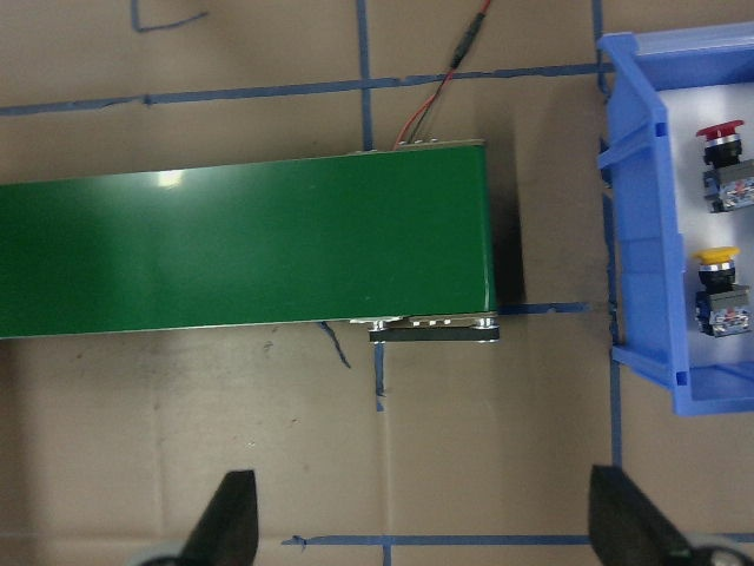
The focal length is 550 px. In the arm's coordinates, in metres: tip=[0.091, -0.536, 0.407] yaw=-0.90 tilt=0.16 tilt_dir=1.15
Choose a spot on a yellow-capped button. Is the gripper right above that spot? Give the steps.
Yellow-capped button: at (710, 256)
Spot straight below the gripper: (423, 351)
Offset right in the picture ≈ 0.258 m
Offset up in the picture ≈ 0.087 m
Picture right, in the arm's axes = (cos(yaw), sin(yaw)) = (cos(-0.90), sin(-0.90)) = (0.622, -0.783)
Picture up, in the arm's axes = (-sin(yaw), cos(yaw)) = (0.783, 0.622)
Move = offset right × picture right + offset up × picture up = 0.258 × (0.622, -0.783) + 0.087 × (0.783, 0.622) = (0.229, -0.148) m
New position = tip + move = (0.091, -0.536) + (0.229, -0.148) = (0.320, -0.684) m
Length of the move = √(0.229² + (-0.148)²) = 0.273 m
Lined up (within 0.02 m)? 0.273 ≥ 0.02, so no
